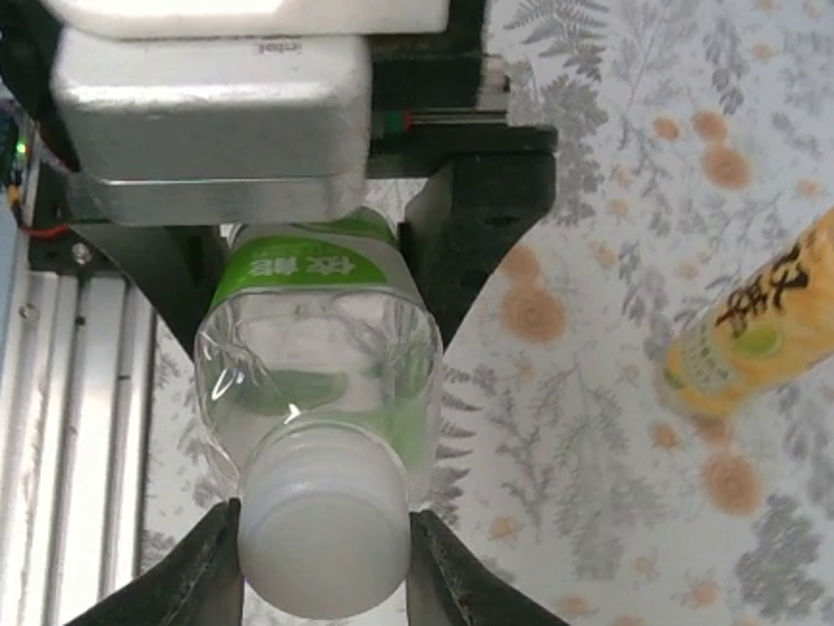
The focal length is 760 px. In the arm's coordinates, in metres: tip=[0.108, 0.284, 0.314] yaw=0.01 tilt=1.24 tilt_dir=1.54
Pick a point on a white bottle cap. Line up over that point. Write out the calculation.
White bottle cap: pixel (322, 488)
Going straight down, the gripper lands at: (328, 523)
Gap right in the picture ≈ -0.003 m
Gap up in the picture ≈ 0.000 m
Picture right, in the arm's axes = (cos(yaw), sin(yaw)) = (cos(0.01), sin(0.01)) = (1.000, 0.010)
Picture up, in the arm's axes = (-sin(yaw), cos(yaw)) = (-0.010, 1.000)
Move = gap right × picture right + gap up × picture up = -0.003 × (1.000, 0.010) + 0.000 × (-0.010, 1.000) = (-0.003, 0.000) m
Goal = tip + move = (0.108, 0.284) + (-0.003, 0.000) = (0.105, 0.284) m
Length of the move = √((-0.003)² + 0.000²) = 0.003 m
Lined up before the move (within 0.02 m)? 0.003 < 0.02, so yes
